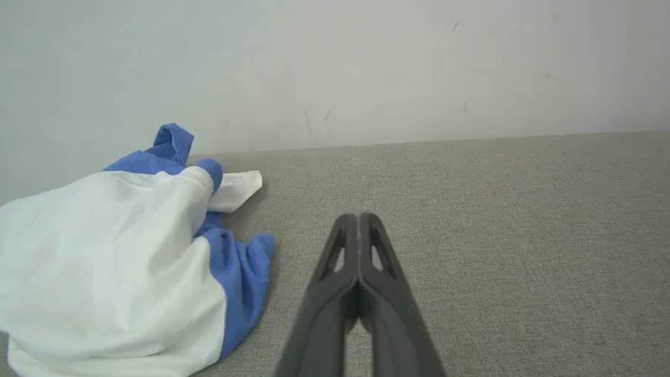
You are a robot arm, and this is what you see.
- When you look at this picture and think about how far things are from the camera, which would you say is nearer, the grey-green cloth-faced counter @ <563, 248> or the wall @ <373, 26>?
- the grey-green cloth-faced counter
- Check whether pixel <563, 178> lies at a greater depth than pixel <580, 101>.
- no
- how far away is pixel <342, 51> from the camera in this shot
- 53.8 cm
- From the camera, how far is pixel <294, 208>?
- 36.7 cm
- Given pixel <31, 81> and pixel <623, 73>, return the one farther from the camera.
- pixel <31, 81>
- What's the camera's distance to pixel <269, 61>?
- 55.6 cm
- Roughly how far is pixel <31, 81> from the grey-green cloth-faced counter @ <563, 248> in the actual scene?
- 77.2 cm
